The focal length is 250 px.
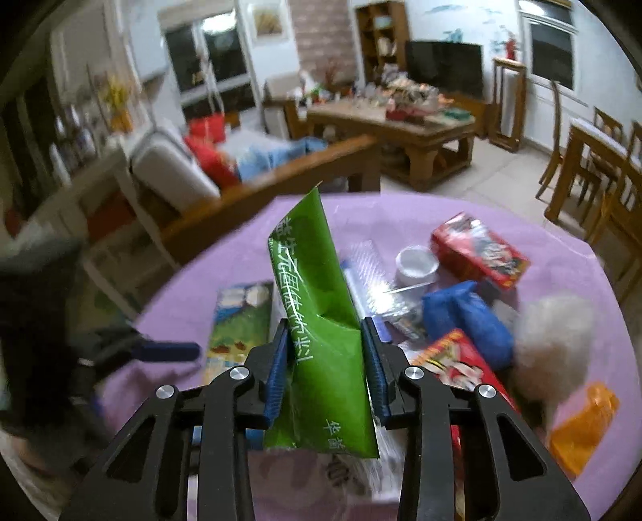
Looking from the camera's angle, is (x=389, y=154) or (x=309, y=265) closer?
(x=309, y=265)

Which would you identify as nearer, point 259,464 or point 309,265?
point 309,265

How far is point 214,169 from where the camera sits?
2.928 ft

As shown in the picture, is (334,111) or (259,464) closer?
(259,464)

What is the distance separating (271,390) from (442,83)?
11.966ft

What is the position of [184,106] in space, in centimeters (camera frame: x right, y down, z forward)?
(-170.6, -200.7, 221.7)

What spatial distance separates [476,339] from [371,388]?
110 millimetres

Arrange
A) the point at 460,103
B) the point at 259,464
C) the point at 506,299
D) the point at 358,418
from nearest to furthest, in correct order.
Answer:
the point at 358,418 < the point at 259,464 < the point at 506,299 < the point at 460,103

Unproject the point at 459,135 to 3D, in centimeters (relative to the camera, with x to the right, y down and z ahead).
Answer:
(100.4, -98.2, 142.6)

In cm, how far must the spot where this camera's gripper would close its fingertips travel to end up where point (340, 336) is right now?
2.4

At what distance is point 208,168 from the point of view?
888 mm

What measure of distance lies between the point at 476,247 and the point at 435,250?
4.8 cm

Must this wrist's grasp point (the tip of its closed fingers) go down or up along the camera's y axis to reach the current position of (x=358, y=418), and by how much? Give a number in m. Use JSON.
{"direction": "down", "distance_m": 0.024}

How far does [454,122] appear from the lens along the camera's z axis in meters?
1.373

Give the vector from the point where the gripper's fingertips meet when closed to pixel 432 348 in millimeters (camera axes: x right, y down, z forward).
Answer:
(70, 15, 14)

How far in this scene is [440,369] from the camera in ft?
0.432

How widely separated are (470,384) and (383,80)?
4.131 metres

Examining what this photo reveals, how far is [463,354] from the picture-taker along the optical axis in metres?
0.135

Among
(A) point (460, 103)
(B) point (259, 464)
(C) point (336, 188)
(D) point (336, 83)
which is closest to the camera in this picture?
(B) point (259, 464)

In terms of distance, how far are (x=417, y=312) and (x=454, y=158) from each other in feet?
6.774

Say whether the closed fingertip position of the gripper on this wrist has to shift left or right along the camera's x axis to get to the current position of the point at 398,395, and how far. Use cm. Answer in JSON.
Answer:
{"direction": "right", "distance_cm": 2.3}

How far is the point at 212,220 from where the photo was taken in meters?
0.726

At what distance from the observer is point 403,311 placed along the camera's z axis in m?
0.210

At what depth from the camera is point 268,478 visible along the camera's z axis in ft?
0.430

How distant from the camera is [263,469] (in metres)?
0.136

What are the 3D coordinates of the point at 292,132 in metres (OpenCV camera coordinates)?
(-0.331, -1.509, 2.445)

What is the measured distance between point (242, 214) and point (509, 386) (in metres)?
0.796
